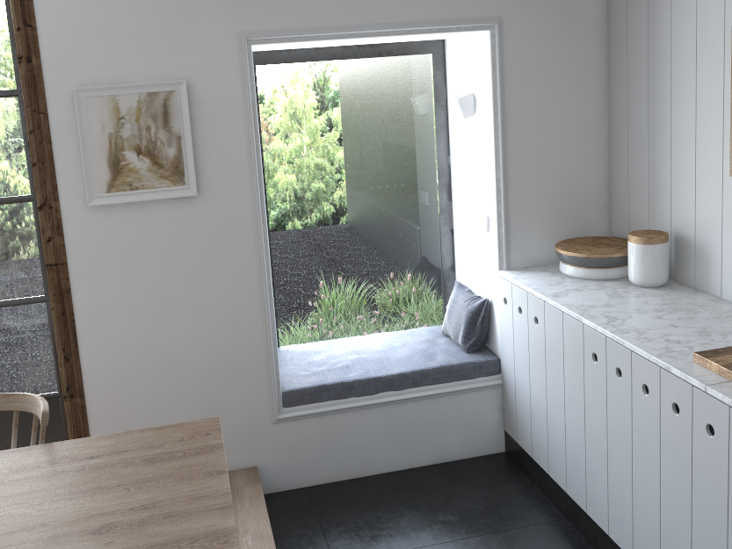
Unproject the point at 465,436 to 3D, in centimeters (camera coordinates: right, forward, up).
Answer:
(47, 374, -75)

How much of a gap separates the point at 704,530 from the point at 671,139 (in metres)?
1.52

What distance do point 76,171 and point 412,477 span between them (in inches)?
78.5

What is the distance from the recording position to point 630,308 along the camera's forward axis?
2934 millimetres

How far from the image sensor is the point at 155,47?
3003 mm

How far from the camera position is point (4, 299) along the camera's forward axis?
3.23m

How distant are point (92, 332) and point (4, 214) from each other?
61cm

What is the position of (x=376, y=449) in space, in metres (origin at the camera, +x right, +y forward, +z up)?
(0.05, 3.64, -0.80)

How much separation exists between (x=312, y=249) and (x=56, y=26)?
5.38ft

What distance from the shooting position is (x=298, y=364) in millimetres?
3757

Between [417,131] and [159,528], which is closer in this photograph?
[159,528]

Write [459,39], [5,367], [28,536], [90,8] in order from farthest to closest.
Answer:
[459,39] → [5,367] → [90,8] → [28,536]

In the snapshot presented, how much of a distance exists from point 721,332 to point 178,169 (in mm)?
2089

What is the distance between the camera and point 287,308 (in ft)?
13.1

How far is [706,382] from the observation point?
2255 mm

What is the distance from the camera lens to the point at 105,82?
299cm

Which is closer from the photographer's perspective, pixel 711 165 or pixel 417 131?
pixel 711 165

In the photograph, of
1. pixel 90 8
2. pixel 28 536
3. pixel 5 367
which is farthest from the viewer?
pixel 5 367

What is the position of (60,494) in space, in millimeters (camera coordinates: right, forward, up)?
(-718, 1855, -517)

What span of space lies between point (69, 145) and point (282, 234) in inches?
47.8

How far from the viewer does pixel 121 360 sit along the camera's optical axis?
3263 mm

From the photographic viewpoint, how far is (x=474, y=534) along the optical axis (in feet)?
10.4

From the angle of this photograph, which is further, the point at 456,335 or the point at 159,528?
the point at 456,335
